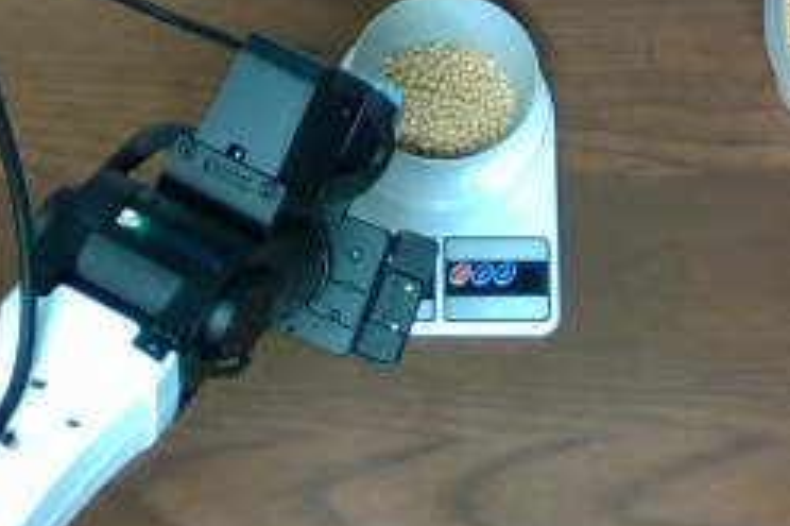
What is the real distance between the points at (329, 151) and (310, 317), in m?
0.12
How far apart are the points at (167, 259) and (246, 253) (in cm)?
2.9
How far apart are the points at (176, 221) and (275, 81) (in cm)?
7.4
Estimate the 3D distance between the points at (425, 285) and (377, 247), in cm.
3.7
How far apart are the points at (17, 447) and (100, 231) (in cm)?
8.9
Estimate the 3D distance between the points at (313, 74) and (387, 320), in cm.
17.8
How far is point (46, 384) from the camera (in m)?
0.48
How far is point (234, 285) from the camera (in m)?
0.53
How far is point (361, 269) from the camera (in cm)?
68.5
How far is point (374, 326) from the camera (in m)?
0.71
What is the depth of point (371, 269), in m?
0.68
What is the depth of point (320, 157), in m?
0.59
